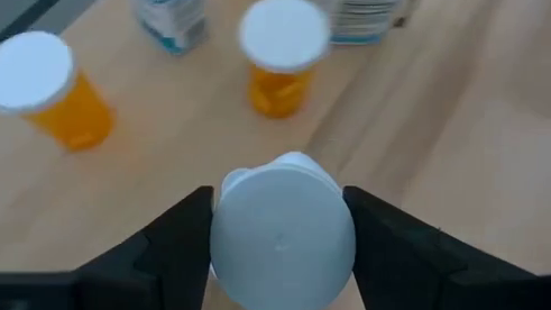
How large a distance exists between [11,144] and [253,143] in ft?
0.51

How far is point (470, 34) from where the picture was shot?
0.32 metres

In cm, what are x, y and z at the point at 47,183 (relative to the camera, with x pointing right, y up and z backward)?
(-14.0, -1.8, -21.3)

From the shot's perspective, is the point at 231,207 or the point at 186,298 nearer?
the point at 186,298

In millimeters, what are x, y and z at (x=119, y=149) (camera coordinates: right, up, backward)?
(-99, 3, -223)

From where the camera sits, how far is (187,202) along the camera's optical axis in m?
0.09

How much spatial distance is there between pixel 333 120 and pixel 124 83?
0.16m

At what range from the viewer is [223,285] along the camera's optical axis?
3.80 inches

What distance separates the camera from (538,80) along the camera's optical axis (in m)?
0.31

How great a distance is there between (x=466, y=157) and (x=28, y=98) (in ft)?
0.94

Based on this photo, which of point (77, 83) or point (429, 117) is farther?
point (429, 117)

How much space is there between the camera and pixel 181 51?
243 millimetres

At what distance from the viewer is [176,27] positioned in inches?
8.66

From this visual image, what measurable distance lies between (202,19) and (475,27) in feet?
0.79

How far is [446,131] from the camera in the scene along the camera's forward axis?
288 mm

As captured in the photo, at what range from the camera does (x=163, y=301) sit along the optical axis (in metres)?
0.06

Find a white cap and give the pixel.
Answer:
(281, 233)

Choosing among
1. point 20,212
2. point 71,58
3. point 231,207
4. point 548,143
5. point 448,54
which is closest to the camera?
point 231,207
